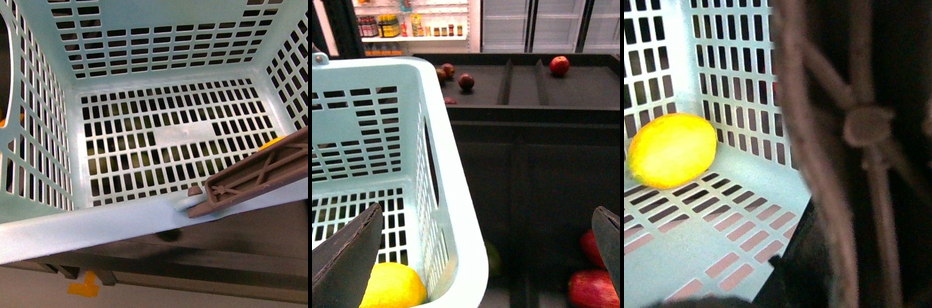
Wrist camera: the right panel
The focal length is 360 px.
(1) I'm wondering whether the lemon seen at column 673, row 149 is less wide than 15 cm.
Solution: Yes
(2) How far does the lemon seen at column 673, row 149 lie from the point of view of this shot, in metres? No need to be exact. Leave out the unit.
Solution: 0.30
